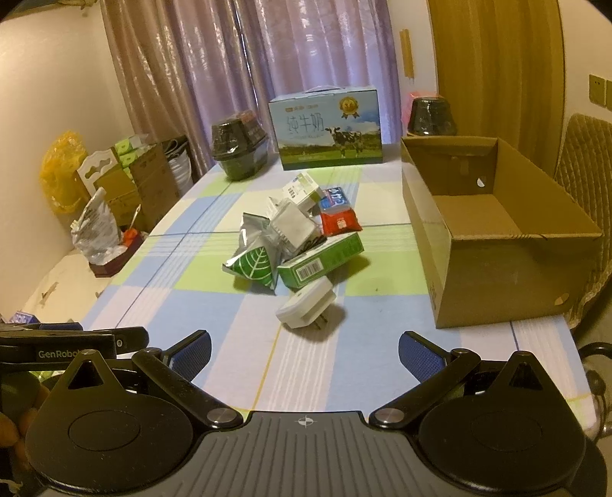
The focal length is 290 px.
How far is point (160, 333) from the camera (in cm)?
37.5
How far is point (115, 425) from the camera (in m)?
0.045
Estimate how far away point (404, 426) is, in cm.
5.4
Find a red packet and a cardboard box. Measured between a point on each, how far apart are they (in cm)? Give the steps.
Red packet: at (345, 221), depth ≈ 48.4 cm
Cardboard box: at (508, 247), depth ≈ 21.8 cm
Offset across the image ≈ 13.3 cm
Depth offset = 48.4 - 21.8 = 26.6 cm
Distance = √(offset across the image² + depth offset²) = √(13.3² + 26.6²) = 29.7 cm
